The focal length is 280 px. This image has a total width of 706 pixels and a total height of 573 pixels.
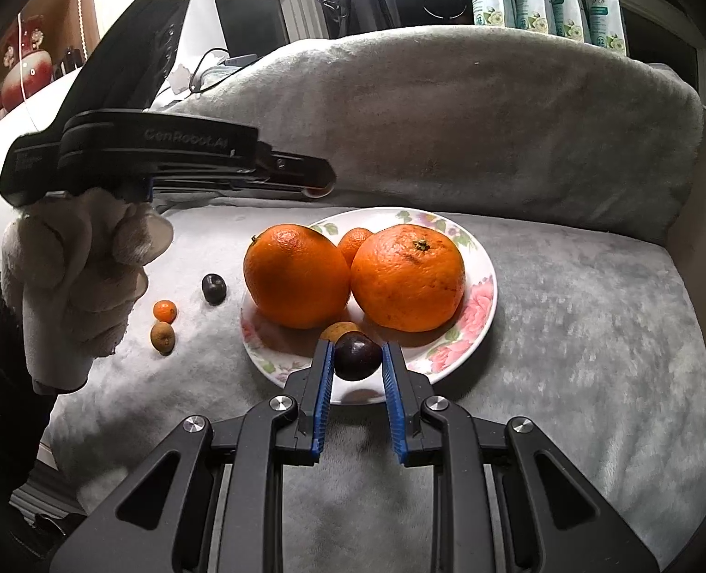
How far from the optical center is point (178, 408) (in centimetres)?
17.1

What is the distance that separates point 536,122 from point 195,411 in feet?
1.21

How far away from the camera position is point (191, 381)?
0.19 meters

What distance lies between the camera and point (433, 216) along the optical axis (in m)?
0.23

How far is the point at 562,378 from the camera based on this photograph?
13.4 cm

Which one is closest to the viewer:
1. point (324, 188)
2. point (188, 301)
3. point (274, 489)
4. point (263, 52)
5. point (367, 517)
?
point (274, 489)

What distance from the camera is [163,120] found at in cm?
6.8

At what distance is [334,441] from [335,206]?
0.27m

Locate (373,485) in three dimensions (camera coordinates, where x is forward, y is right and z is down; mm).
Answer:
(120, 10, 103)

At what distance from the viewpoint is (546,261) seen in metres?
0.20

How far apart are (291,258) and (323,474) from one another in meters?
0.12

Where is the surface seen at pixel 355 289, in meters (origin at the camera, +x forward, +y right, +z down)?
(0.176, 0.001, 0.002)

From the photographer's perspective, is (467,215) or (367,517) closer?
(367,517)

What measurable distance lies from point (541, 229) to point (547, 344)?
0.445ft

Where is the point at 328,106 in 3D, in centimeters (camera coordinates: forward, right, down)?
(24.5, -2.5, -18.1)

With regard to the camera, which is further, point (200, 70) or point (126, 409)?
point (200, 70)

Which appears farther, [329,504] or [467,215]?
[467,215]

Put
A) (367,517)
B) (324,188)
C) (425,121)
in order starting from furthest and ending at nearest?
1. (425,121)
2. (324,188)
3. (367,517)

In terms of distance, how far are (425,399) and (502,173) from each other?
24.8cm

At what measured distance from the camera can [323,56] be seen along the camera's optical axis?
21.2cm

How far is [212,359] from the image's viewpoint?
205 mm

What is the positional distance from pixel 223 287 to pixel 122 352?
14.5cm

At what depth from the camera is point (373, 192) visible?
0.31m
